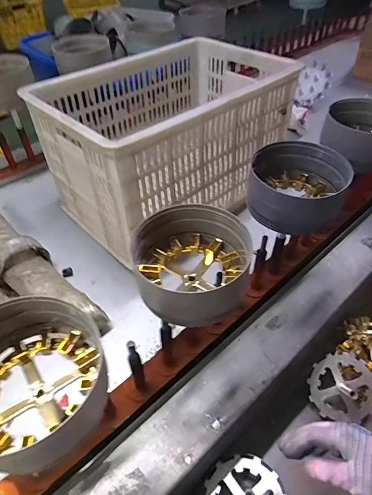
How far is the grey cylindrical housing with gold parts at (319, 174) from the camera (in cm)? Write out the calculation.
Opposite edges: (247, 183), (351, 183)
Actual size ≈ 15.2 cm
Size in pixels = 351 − 247 = 104 px
Focal length ≈ 350 px
Depth = focal length × actual size / size in pixels = 350 × 15.2 / 104 = 51.2 cm
